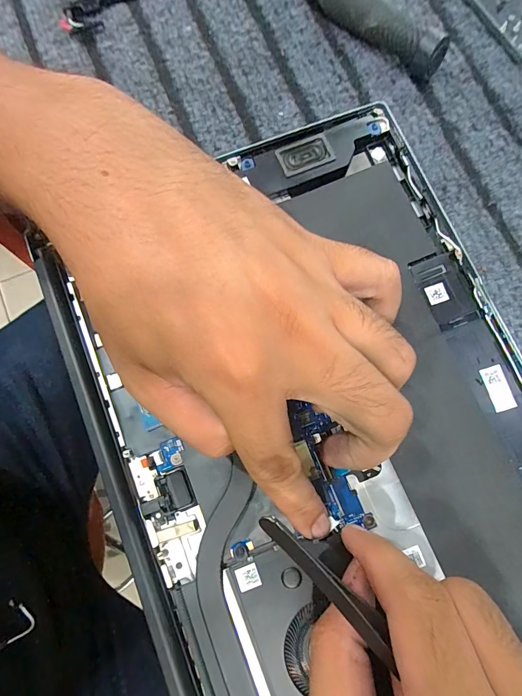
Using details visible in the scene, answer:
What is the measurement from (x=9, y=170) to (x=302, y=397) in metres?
0.118

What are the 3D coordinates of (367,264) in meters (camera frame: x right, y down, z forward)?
(0.040, -0.029, 0.146)

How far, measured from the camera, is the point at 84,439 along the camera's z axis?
0.436 meters

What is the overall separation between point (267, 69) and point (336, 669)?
1.034 ft

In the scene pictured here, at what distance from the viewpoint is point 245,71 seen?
262mm

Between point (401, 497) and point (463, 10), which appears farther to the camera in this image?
point (463, 10)

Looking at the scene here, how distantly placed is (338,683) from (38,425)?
420 millimetres

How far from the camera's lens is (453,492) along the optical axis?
16.3 cm

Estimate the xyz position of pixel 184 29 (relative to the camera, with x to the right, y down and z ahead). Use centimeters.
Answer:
(-4.7, -19.7, 27.7)

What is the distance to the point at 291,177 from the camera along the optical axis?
0.220 metres

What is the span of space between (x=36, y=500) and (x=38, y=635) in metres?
0.137

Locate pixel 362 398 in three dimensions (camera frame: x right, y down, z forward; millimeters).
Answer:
(32, 17, 116)

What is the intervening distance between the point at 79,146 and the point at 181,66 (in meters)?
0.182

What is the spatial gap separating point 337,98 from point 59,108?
0.182m

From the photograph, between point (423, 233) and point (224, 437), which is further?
point (423, 233)

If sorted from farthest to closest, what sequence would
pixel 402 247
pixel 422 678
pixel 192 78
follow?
1. pixel 192 78
2. pixel 402 247
3. pixel 422 678

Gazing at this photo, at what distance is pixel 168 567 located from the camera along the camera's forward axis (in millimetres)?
163

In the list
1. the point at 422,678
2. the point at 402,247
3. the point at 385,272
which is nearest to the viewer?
the point at 422,678

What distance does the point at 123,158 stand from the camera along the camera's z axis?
0.124m

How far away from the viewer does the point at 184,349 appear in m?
0.113

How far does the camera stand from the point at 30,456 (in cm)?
41.4

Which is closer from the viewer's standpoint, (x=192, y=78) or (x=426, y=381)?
(x=426, y=381)

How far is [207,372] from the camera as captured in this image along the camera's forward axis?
0.364 feet
